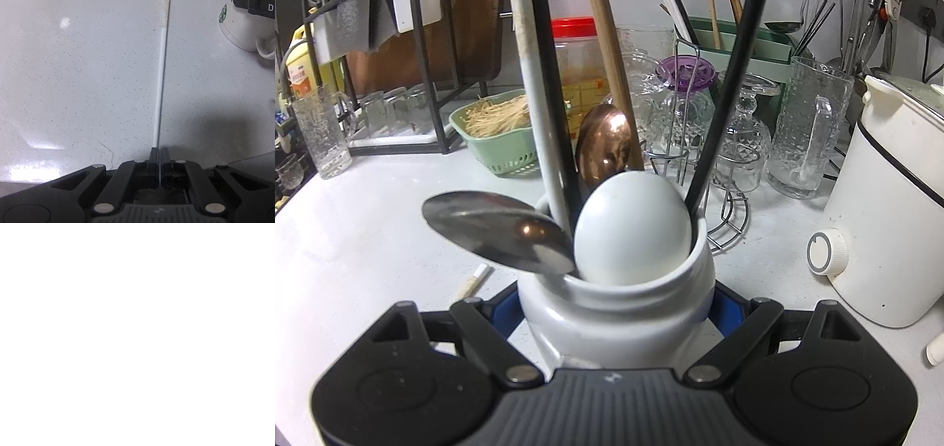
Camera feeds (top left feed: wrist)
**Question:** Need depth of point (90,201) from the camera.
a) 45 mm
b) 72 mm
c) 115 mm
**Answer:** b) 72 mm

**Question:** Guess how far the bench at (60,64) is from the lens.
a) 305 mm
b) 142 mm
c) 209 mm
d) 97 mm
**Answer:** c) 209 mm

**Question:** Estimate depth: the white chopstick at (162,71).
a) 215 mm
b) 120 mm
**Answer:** a) 215 mm

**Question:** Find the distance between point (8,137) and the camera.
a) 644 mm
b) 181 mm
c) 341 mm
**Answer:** b) 181 mm

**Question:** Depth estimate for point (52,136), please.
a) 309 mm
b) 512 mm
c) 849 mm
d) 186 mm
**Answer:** d) 186 mm

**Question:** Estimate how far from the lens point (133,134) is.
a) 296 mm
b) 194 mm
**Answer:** b) 194 mm

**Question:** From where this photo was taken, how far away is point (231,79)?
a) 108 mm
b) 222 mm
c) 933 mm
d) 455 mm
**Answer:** b) 222 mm

